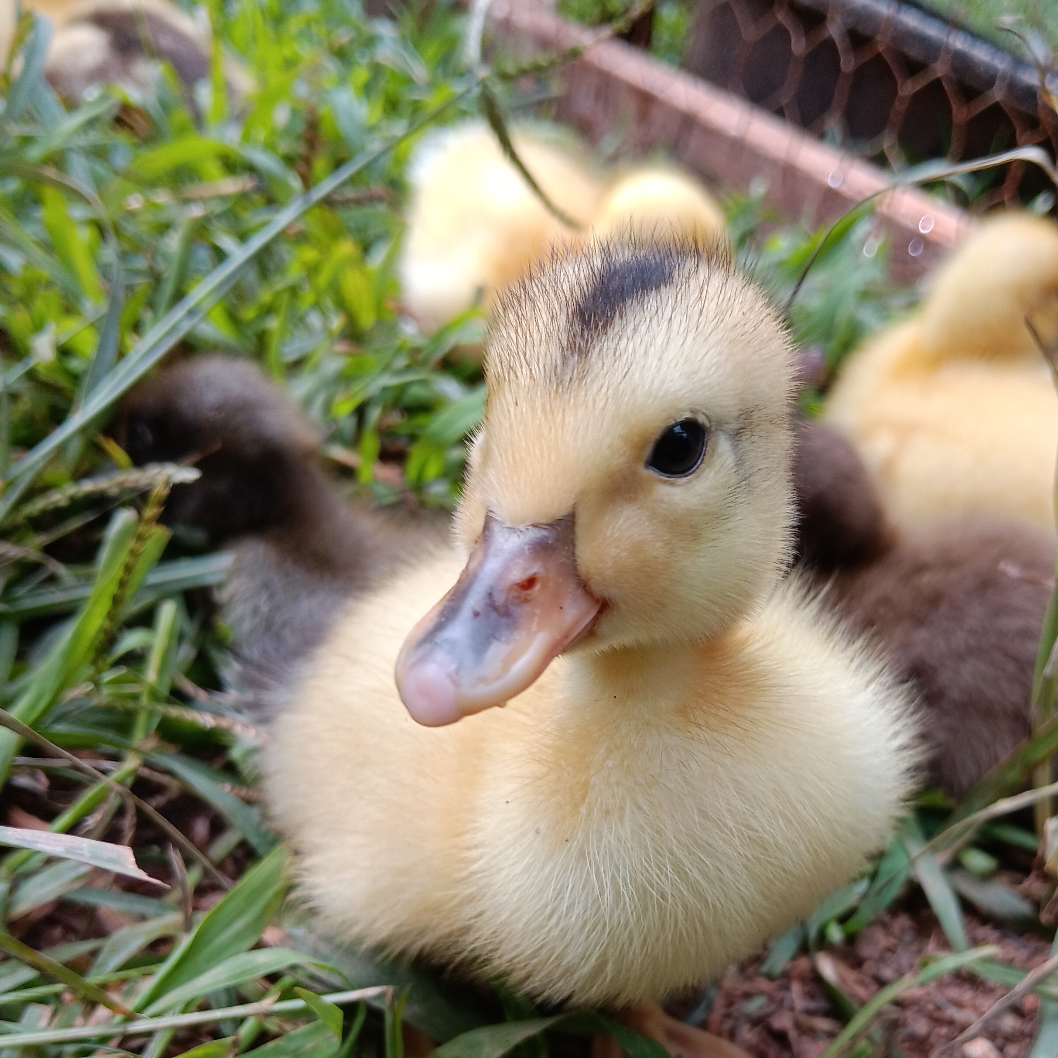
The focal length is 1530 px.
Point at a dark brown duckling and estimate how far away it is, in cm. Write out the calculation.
Pixel: (264, 508)
Edges: (174, 363), (335, 618)
Size in pixels = √((335 − 174)² + (618 − 363)²) = 302 px
Real size ≈ 5.6 cm
Distance from the camera = focal length × real size ÷ size in pixels = 1530 × 5.6 ÷ 302 = 28.4 cm
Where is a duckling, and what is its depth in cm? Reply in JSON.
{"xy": [600, 681], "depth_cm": 19.7}
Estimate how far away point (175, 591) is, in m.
0.281
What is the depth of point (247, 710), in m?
0.261
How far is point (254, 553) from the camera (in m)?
0.279
